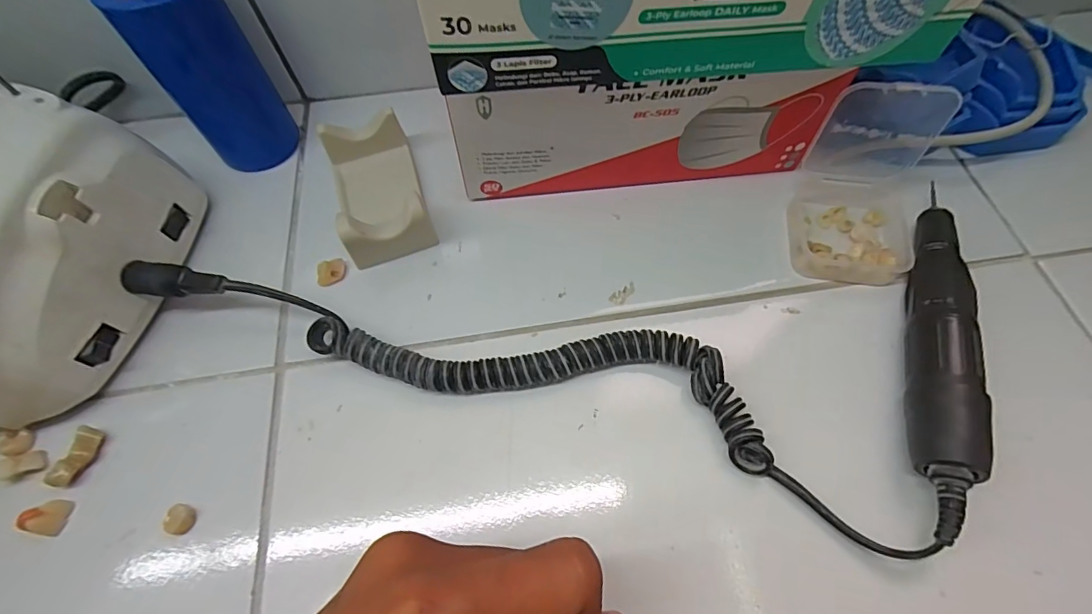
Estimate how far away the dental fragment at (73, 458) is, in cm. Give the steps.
Edges: (96, 428), (54, 487)
True span ≈ 3.2 cm
Apparent span = sqrt((96 - 54)^2 + (487 - 428)^2) = 72 px
Focal length ≈ 480 px
Depth = focal length * true span / apparent span = 480 * 3.2 / 72 = 21.3 cm
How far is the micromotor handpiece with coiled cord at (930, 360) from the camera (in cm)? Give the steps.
Edges: (119, 283), (955, 221)
True span ≈ 42.9 cm
Apparent span = sqrt((955 - 119)^2 + (283 - 221)^2) = 838 px
Depth = focal length * true span / apparent span = 480 * 42.9 / 838 = 24.6 cm
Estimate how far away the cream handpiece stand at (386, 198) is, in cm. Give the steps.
Edges: (323, 124), (368, 268)
True span ≈ 8.5 cm
Apparent span = sqrt((368 - 323)^2 + (268 - 124)^2) = 151 px
Depth = focal length * true span / apparent span = 480 * 8.5 / 151 = 27.0 cm
